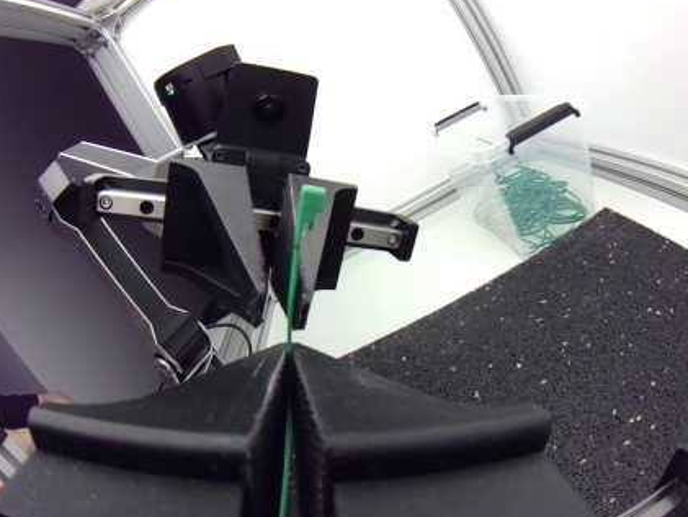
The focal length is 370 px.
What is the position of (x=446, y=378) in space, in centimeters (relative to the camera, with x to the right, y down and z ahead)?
(11.0, 12.4, 36.5)

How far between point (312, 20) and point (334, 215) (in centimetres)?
68.5

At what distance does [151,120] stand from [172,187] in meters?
0.70

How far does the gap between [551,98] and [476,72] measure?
0.34m

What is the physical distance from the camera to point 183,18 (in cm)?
62.6

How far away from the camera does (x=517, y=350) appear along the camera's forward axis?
1.125ft

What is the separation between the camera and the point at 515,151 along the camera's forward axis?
414 mm

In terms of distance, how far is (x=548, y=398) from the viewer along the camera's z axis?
27.5 cm

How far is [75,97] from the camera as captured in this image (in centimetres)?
192.6

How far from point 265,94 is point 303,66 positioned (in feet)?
2.02

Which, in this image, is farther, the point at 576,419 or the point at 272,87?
the point at 576,419

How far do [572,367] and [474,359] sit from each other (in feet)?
0.36

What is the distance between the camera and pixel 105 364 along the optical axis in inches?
56.30

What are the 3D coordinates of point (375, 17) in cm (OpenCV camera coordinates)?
(8.1, -50.3, 66.3)

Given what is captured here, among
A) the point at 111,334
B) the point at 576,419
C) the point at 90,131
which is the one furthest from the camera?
the point at 90,131

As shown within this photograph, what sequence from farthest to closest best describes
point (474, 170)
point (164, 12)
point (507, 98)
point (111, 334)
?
point (111, 334), point (164, 12), point (507, 98), point (474, 170)

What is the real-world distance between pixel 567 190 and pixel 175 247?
19.38 inches

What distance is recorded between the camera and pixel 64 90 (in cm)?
182.4

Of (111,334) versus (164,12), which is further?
(111,334)

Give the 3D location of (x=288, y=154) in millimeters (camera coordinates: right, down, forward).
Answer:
(-28, -53, 184)

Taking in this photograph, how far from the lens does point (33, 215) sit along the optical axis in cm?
132.3

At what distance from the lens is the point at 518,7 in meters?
0.51

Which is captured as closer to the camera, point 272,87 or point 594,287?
point 272,87
